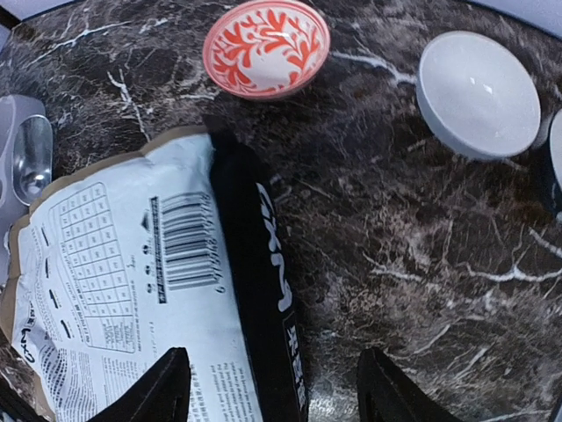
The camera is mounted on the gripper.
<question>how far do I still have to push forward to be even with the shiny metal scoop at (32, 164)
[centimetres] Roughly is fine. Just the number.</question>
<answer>23</answer>
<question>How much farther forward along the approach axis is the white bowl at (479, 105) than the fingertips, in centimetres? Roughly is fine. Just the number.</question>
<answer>19</answer>
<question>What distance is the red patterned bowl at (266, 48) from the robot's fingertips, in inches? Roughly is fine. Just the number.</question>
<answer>11</answer>
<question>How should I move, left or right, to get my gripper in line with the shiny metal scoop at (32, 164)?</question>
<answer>left</answer>
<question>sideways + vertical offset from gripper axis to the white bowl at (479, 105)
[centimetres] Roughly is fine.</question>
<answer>right: 19 and up: 8</answer>
